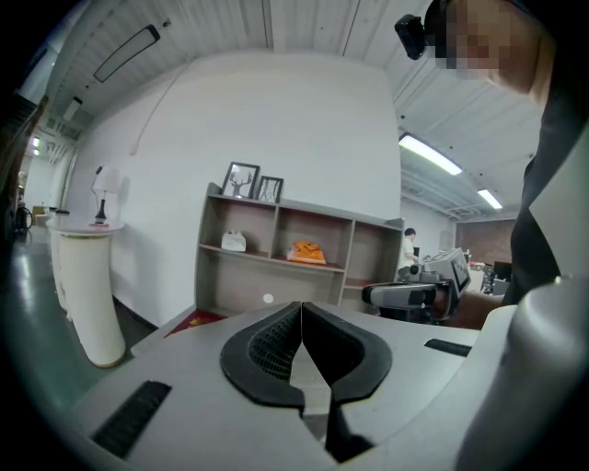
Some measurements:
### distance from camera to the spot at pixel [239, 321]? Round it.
3 in, roughly.

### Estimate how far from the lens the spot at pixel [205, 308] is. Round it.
Somewhere near 22 in.

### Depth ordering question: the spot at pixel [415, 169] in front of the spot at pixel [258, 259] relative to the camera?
No.

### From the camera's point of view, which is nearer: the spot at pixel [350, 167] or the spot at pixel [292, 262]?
The spot at pixel [292, 262], by the look of it.

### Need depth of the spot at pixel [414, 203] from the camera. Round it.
It's about 126 in away.

